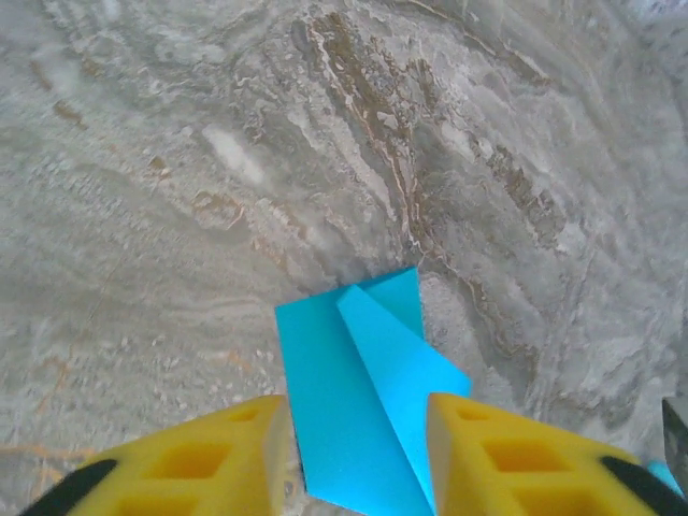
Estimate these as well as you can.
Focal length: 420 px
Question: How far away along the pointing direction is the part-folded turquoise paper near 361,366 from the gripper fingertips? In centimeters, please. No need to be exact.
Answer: 11 centimeters.

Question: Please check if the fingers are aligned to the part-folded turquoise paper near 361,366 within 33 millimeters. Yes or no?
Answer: No.

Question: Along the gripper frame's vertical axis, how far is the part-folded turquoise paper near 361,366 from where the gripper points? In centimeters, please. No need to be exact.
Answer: Down 7 centimeters.

